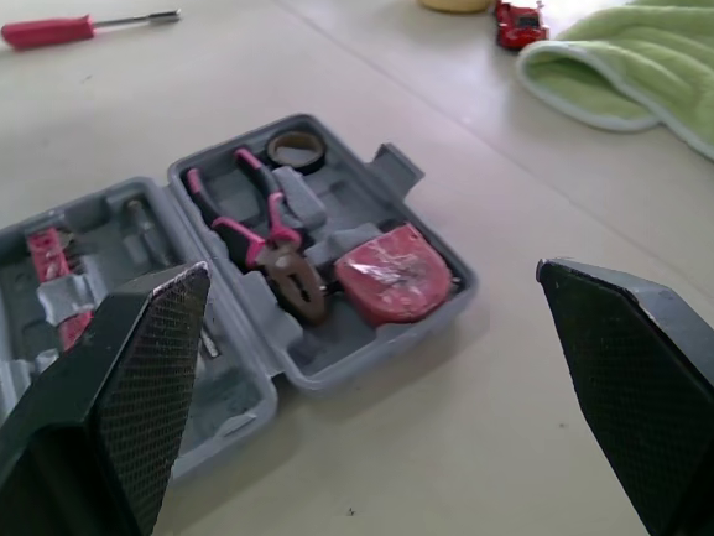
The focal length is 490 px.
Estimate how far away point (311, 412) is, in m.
0.242
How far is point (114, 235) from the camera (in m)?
0.317
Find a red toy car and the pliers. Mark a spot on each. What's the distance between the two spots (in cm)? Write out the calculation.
Red toy car: at (520, 25), depth ≈ 46.1 cm
Pliers: at (275, 254), depth ≈ 28.8 cm
Gap in the image plane ≈ 30.4 cm
Depth gap = 46.1 - 28.8 = 17.3 cm
Total distance = sqrt(gap in the image plane^2 + depth gap^2) = sqrt(30.4^2 + 17.3^2) = 35.0 cm
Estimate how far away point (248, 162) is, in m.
0.342
